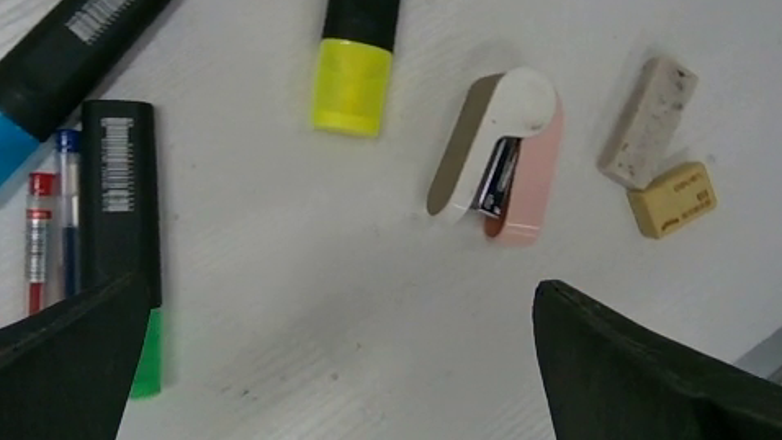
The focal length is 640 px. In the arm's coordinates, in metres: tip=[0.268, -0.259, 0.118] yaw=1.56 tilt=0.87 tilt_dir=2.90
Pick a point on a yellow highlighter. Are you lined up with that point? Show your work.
Yellow highlighter: at (360, 23)
Where the gripper would land if it went straight down: (278, 250)
Offset right in the picture ≈ 0.026 m
Offset up in the picture ≈ 0.082 m
Picture right, in the arm's axes = (cos(yaw), sin(yaw)) = (cos(1.56), sin(1.56)) = (0.011, 1.000)
Picture up, in the arm's axes = (-sin(yaw), cos(yaw)) = (-1.000, 0.011)
Move = offset right · picture right + offset up · picture up = 0.026 · (0.011, 1.000) + 0.082 · (-1.000, 0.011) = (-0.082, 0.027) m
New position = tip + move = (0.268, -0.259) + (-0.082, 0.027) = (0.186, -0.232) m
Length of the move = √((-0.082)² + 0.027²) = 0.086 m
Lined up (within 0.02 m)? 0.086 ≥ 0.02, so no
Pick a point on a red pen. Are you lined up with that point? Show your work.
Red pen: at (41, 182)
Where the gripper would land if it went straight down: (278, 250)
Offset right in the picture ≈ -0.082 m
Offset up in the picture ≈ 0.025 m
Picture right, in the arm's axes = (cos(yaw), sin(yaw)) = (cos(1.56), sin(1.56)) = (0.011, 1.000)
Picture up, in the arm's axes = (-sin(yaw), cos(yaw)) = (-1.000, 0.011)
Move = offset right · picture right + offset up · picture up = -0.082 · (0.011, 1.000) + 0.025 · (-1.000, 0.011) = (-0.026, -0.082) m
New position = tip + move = (0.268, -0.259) + (-0.026, -0.082) = (0.242, -0.341) m
Length of the move = √((-0.026)² + (-0.082)²) = 0.086 m
Lined up (within 0.02 m)? 0.086 ≥ 0.02, so no
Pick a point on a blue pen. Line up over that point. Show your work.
Blue pen: at (66, 138)
Where the gripper would land if it went straight down: (278, 250)
Offset right in the picture ≈ -0.073 m
Offset up in the picture ≈ 0.040 m
Picture right, in the arm's axes = (cos(yaw), sin(yaw)) = (cos(1.56), sin(1.56)) = (0.011, 1.000)
Picture up, in the arm's axes = (-sin(yaw), cos(yaw)) = (-1.000, 0.011)
Move = offset right · picture right + offset up · picture up = -0.073 · (0.011, 1.000) + 0.040 · (-1.000, 0.011) = (-0.041, -0.073) m
New position = tip + move = (0.268, -0.259) + (-0.041, -0.073) = (0.227, -0.332) m
Length of the move = √((-0.041)² + (-0.073)²) = 0.084 m
Lined up before the move (within 0.02 m)? 0.084 ≥ 0.02, so no
